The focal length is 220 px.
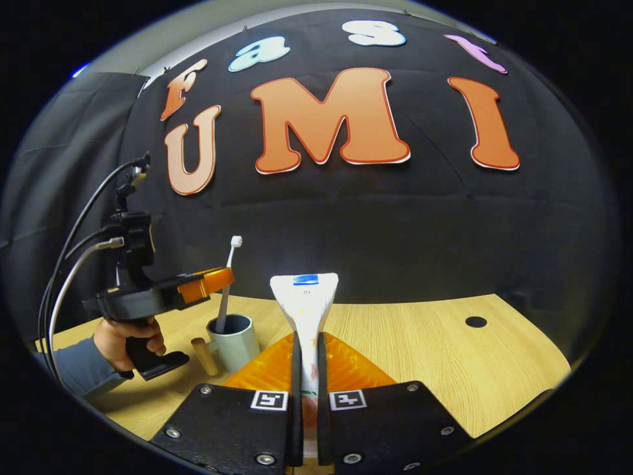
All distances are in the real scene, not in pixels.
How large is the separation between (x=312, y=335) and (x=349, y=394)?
0.200 feet

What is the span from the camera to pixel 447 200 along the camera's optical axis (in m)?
0.385

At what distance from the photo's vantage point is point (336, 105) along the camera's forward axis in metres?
0.388

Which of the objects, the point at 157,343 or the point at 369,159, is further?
the point at 369,159

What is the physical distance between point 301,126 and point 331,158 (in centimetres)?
11.4

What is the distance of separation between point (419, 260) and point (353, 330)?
230 millimetres

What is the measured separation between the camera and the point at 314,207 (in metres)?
0.476

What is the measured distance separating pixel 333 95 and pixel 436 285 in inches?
22.36

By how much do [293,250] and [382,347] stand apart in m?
0.329

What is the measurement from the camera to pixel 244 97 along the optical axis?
1.475 ft

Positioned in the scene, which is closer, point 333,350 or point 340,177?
point 333,350

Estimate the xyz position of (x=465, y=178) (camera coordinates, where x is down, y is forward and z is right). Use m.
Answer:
(-0.145, 0.355, 0.319)

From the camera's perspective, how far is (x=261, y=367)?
86 millimetres

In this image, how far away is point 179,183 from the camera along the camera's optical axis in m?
0.585

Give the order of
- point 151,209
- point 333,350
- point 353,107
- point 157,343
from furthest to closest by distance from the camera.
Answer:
point 151,209 → point 353,107 → point 157,343 → point 333,350

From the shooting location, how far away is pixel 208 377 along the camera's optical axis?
0.835 ft

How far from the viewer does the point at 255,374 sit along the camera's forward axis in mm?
78

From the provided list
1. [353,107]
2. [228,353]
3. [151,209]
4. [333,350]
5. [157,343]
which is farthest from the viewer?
[151,209]

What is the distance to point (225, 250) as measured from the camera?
0.585 m

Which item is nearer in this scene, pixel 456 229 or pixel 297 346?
pixel 297 346

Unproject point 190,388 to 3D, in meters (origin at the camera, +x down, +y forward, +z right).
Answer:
(0.287, 0.216, -0.208)

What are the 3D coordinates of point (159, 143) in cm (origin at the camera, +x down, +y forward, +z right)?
(-43.4, 58.8, -61.3)

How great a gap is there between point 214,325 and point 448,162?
57.3 centimetres
